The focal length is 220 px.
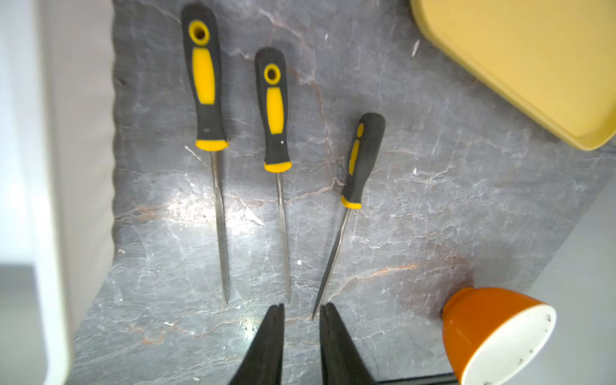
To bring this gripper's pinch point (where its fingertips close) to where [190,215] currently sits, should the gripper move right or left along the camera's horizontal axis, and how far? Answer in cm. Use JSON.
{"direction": "left", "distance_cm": 7.3}

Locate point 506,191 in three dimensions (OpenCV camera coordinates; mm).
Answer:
(209, 0, 218)

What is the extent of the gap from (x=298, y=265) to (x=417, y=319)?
0.597ft

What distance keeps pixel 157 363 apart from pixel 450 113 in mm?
297

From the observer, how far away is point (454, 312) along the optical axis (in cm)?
24.0

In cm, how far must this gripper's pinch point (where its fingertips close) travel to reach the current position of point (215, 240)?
8.4

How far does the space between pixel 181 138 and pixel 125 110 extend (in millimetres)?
27

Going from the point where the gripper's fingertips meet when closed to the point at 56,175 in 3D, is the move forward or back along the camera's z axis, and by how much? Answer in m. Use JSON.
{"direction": "back", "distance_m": 0.031}

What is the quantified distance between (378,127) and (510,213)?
211mm

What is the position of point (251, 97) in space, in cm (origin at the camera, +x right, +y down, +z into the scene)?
(-2.9, -5.1, 12.4)

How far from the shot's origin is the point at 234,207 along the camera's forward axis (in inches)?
5.72

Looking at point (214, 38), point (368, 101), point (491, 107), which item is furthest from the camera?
point (491, 107)

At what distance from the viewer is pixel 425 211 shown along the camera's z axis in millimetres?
197

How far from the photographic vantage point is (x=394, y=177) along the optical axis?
0.569ft

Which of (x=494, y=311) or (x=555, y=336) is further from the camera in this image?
(x=555, y=336)

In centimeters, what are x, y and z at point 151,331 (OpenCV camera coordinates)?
(-11.3, 9.8, 16.1)

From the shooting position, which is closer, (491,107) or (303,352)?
(491,107)

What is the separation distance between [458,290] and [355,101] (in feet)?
0.83

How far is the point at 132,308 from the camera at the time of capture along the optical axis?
0.15 meters

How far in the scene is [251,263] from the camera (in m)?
0.16

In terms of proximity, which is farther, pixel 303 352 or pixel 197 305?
pixel 303 352

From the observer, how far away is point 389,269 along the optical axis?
0.693 ft

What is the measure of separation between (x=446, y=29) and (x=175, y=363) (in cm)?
30.6

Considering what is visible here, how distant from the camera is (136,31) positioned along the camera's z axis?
0.331ft

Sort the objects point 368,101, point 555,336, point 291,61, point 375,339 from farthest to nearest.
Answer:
point 555,336 > point 375,339 > point 368,101 > point 291,61

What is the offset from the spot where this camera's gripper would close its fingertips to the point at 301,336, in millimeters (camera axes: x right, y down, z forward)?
(-1, 81, 114)

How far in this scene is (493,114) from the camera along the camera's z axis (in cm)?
17.8
